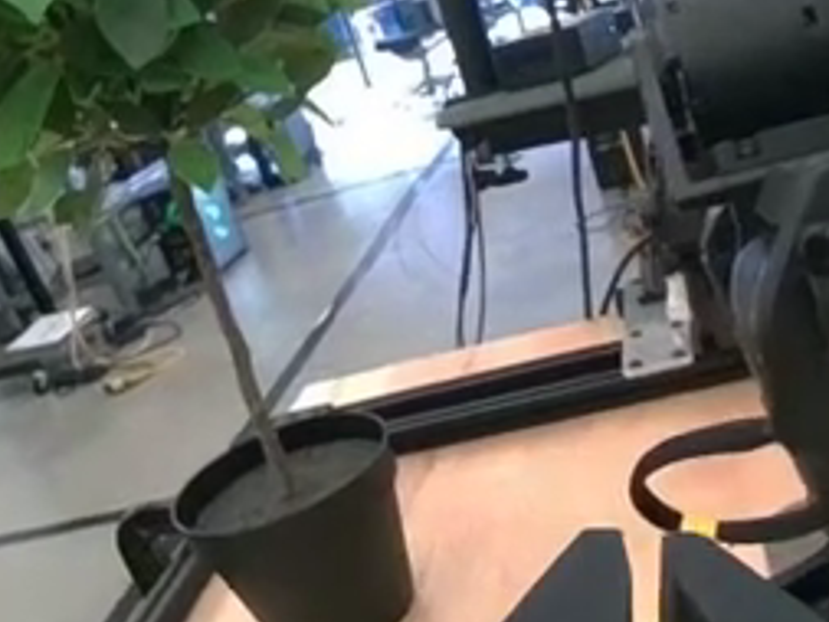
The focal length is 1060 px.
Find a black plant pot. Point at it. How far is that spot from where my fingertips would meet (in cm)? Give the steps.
Where the fingertips would meet: pixel (650, 588), depth ~ 11.0 cm
Black plant pot: pixel (306, 551), depth ~ 52.1 cm
Forward = object depth - fingertip depth = 52.1 - 11.0 = 41.1 cm
Right of the fingertips ~ -13.1 cm
Down from the fingertips ~ 5.4 cm
Straight-line distance = sqrt(forward**2 + right**2 + down**2) = sqrt(41.1**2 + (-13.1)**2 + 5.4**2) = 43.5 cm
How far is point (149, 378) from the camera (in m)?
4.115
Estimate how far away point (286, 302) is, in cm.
424.3
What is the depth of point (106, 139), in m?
0.433
